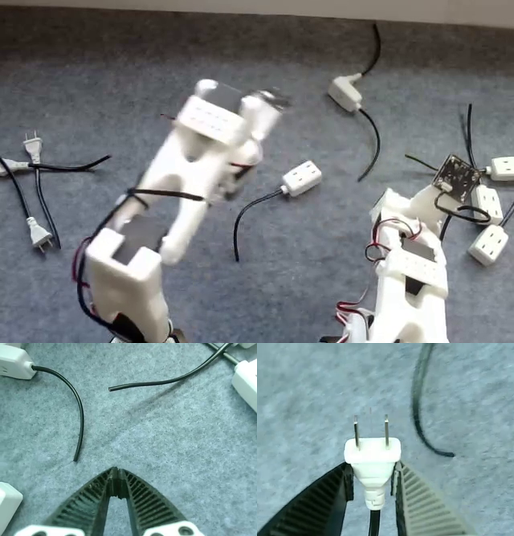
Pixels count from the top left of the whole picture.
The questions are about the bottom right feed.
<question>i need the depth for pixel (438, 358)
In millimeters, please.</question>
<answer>161 millimeters</answer>
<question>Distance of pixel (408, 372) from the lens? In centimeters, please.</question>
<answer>16.4 centimeters</answer>
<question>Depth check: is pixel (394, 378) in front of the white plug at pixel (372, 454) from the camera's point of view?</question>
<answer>no</answer>
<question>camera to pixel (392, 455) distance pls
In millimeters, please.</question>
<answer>124 millimeters</answer>
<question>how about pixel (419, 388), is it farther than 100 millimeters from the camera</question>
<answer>yes</answer>
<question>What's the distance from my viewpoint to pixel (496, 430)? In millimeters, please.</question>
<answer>194 millimeters</answer>
